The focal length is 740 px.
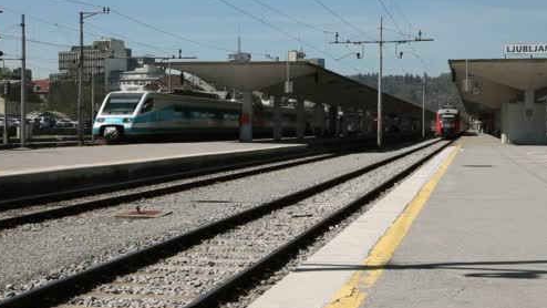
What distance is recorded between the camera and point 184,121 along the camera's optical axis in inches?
1697

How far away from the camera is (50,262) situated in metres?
7.89

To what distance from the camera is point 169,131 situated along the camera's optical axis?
137 feet

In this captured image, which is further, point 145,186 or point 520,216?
point 145,186

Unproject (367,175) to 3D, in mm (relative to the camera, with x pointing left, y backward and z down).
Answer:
(-2875, -22572, 663)

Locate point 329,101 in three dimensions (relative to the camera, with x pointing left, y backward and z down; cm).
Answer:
(-570, -7482, -536)

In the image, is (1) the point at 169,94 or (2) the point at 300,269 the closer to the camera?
(2) the point at 300,269

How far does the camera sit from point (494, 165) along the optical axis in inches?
1008

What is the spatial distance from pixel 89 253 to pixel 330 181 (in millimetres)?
11002

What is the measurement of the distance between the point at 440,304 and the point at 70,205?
9030 millimetres

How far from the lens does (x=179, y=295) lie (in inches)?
245

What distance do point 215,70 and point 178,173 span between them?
2512 centimetres

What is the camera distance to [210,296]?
5.65 m

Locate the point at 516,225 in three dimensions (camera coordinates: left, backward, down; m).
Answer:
(-3.35, -10.10, 0.99)

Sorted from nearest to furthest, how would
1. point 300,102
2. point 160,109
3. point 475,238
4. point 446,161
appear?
point 475,238, point 446,161, point 160,109, point 300,102

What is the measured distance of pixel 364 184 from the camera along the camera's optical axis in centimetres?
1902

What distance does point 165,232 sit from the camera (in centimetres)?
1036

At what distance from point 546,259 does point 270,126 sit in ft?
179

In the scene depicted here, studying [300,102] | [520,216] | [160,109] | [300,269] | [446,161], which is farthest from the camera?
[300,102]

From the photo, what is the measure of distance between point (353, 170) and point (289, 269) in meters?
17.8

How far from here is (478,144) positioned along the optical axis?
51.7m

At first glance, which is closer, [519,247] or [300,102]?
[519,247]

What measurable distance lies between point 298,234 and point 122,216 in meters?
3.55
